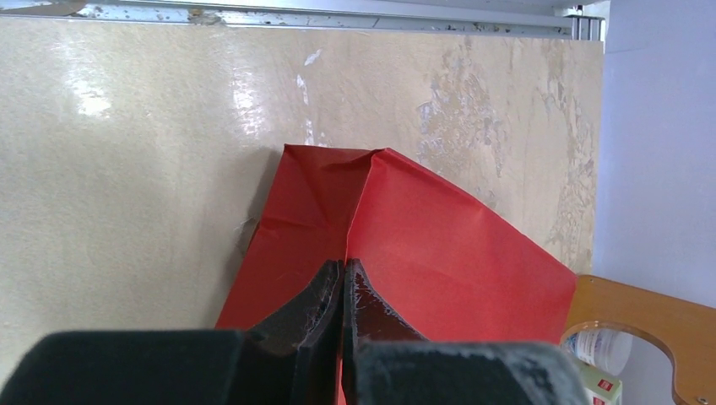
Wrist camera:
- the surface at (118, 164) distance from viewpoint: 0.165 metres.
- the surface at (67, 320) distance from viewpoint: 0.162 metres.
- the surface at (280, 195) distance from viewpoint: 0.185 metres.
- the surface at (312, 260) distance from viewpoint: 0.164 metres.
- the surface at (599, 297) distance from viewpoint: 0.430 metres.
